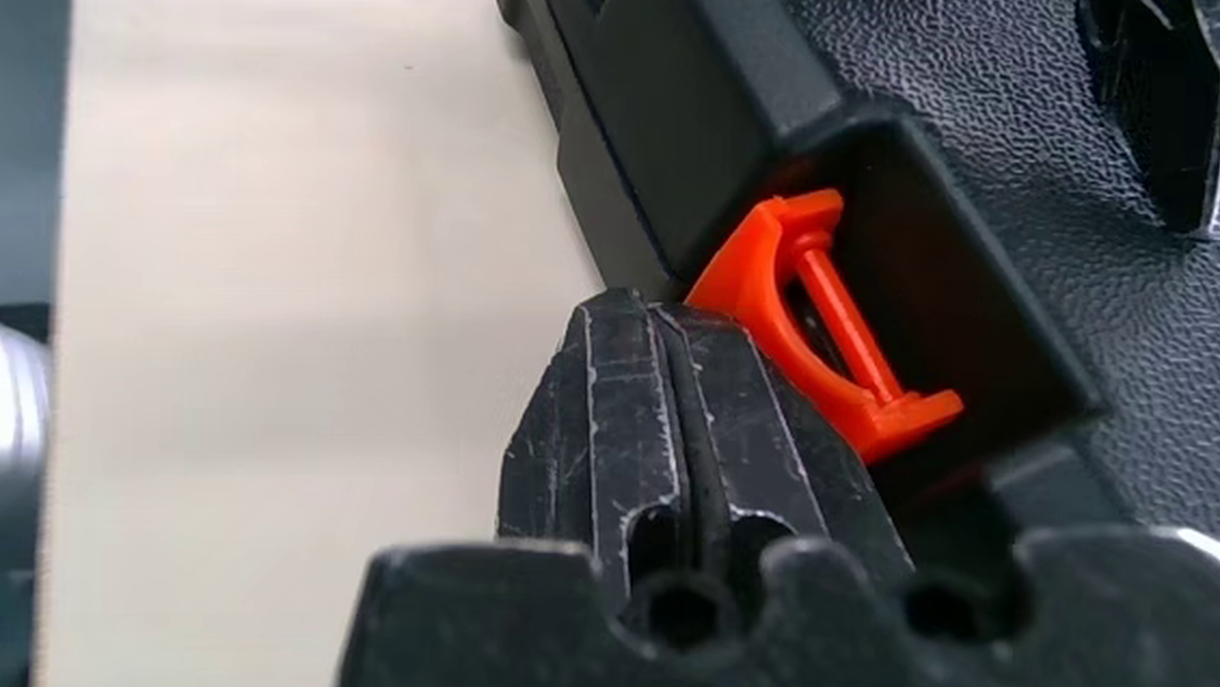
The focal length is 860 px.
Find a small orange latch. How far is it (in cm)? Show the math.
Pixel: (828, 322)
Edges: (736, 225), (954, 419)
Span in pixels = √((954 − 736)² + (419 − 225)²) = 292 px
Actual span ≈ 3.4 cm
Distance = focal length × actual span ÷ span in pixels = 860 × 3.4 ÷ 292 = 10.0 cm
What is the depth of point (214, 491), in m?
0.129
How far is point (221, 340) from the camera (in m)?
0.142
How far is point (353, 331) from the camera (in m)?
0.148
